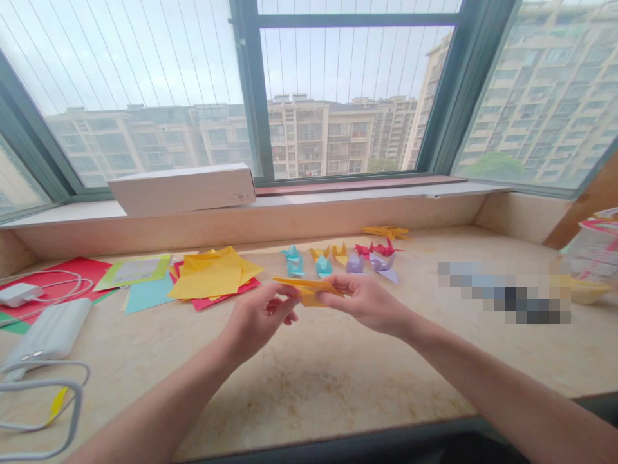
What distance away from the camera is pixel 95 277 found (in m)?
0.452

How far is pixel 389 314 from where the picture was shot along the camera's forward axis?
251 millimetres

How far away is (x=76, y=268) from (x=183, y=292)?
41.1cm

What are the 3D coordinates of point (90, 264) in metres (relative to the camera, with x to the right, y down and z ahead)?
(-0.642, 0.129, 0.518)

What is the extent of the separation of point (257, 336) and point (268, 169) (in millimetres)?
723

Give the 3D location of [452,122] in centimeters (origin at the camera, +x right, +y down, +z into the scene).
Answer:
(54.7, -56.2, 86.4)

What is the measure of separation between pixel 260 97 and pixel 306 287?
2.578ft

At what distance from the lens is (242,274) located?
1.539 feet

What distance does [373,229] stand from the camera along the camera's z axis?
0.725 m

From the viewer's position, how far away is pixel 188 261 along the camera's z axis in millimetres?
481

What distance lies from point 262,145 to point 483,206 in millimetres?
830

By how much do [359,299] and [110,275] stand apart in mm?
605

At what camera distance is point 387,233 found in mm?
725

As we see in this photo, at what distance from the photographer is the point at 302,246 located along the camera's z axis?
66.3 centimetres

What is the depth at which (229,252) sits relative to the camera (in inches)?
21.18

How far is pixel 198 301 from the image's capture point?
388 millimetres

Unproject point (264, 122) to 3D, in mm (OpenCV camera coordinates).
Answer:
(-152, -495, 671)
